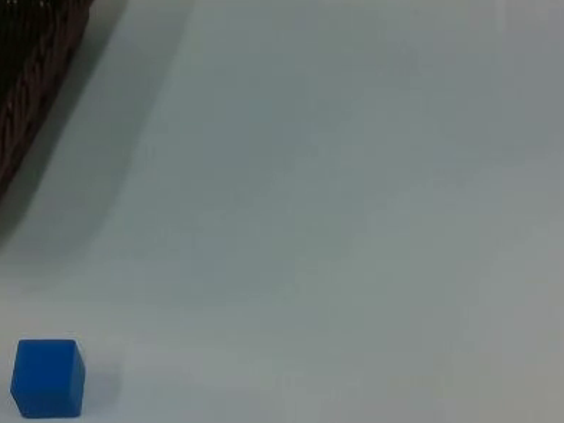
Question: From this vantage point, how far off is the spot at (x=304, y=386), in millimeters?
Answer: 456 millimeters, roughly.

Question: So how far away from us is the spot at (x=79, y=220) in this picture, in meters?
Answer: Roughly 0.530 meters.

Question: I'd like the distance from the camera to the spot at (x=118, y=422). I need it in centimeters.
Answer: The camera is 44.0 centimeters from the spot at (x=118, y=422).

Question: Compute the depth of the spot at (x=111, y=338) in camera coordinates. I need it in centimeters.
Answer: 47.3 centimeters.

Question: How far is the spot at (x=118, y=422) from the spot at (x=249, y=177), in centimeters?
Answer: roughly 18.5 centimeters

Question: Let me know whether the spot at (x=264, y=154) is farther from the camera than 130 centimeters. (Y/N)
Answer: N

